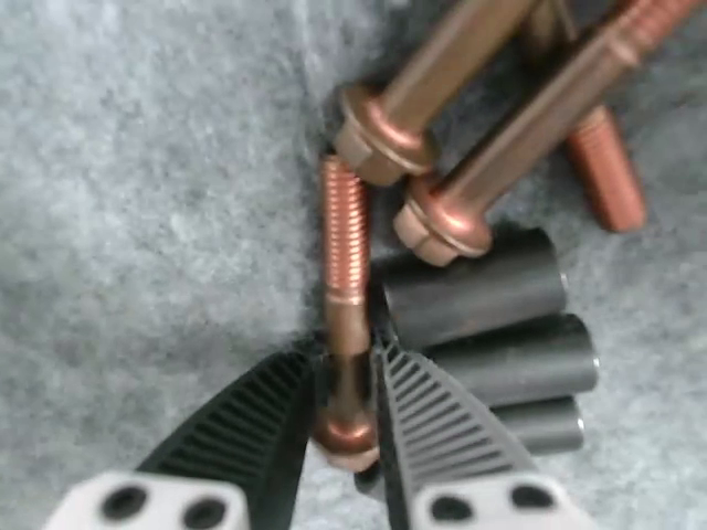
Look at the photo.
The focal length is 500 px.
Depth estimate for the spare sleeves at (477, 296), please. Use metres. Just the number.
0.089
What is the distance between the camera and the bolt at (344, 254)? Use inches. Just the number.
3.5
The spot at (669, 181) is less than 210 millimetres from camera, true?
Yep.
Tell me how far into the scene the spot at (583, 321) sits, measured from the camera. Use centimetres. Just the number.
10.9
